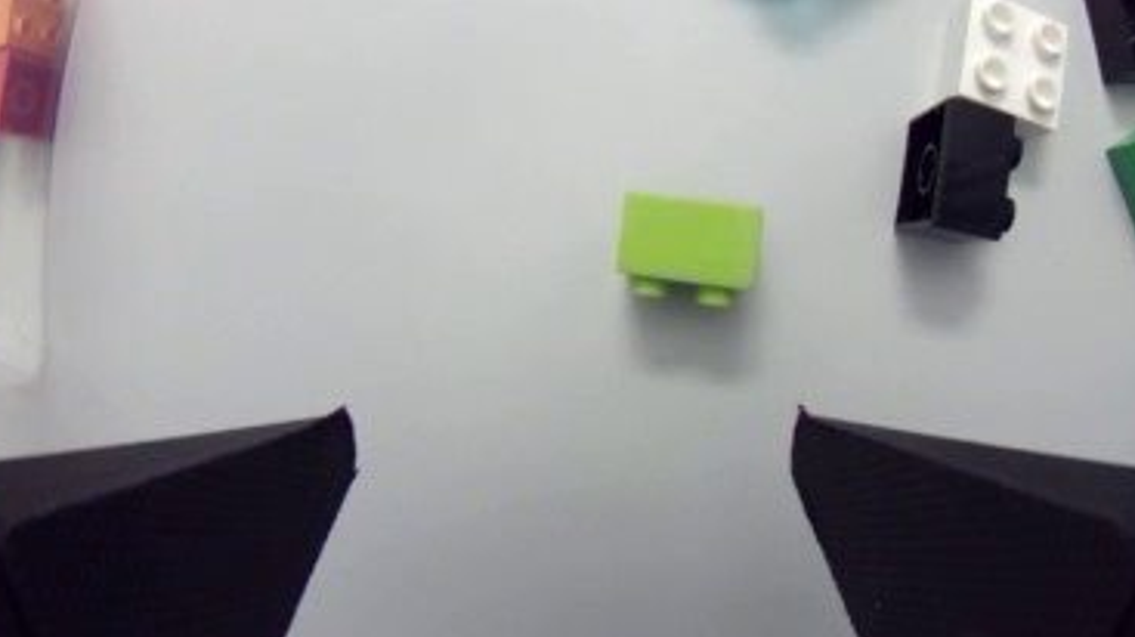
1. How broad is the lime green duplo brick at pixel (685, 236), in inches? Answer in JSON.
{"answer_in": 0.7}
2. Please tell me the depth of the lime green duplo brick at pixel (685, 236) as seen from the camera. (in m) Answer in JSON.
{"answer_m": 0.155}
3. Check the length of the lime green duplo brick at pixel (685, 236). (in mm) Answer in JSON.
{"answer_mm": 31}
